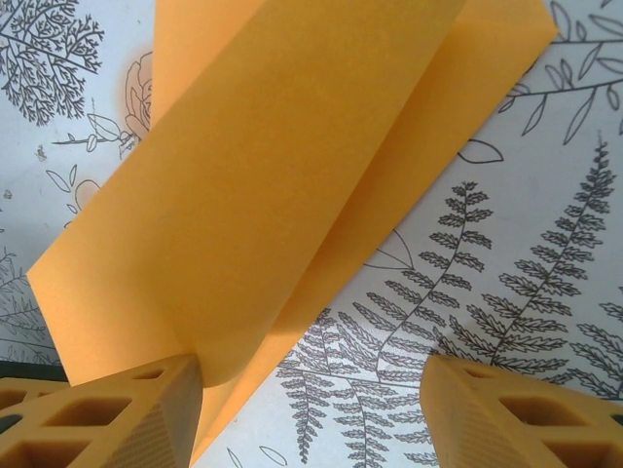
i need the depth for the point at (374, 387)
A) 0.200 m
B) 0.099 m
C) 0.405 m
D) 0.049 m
B
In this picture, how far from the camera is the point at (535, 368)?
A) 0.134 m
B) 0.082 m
B
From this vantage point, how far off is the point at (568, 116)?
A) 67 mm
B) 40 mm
A
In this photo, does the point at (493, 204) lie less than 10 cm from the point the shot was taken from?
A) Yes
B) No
A
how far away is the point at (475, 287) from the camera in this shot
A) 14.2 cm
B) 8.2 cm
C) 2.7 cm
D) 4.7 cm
B
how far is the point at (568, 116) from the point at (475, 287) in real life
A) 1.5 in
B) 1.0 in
A
